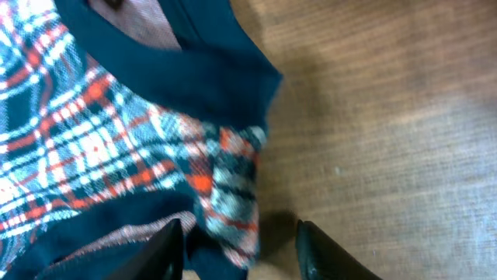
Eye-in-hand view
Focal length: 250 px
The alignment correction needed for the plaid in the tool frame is 6.4 centimetres left and 2.3 centimetres up.
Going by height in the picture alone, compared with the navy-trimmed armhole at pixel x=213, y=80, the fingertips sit lower.
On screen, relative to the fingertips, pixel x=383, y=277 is lower.
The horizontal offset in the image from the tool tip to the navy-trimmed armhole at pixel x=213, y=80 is 1.1 centimetres left.
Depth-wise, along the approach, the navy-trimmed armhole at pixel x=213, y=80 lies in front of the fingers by 1.1 centimetres.
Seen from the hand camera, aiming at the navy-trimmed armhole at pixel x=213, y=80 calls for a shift up.
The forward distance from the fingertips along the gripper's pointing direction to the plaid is 2.5 centimetres.
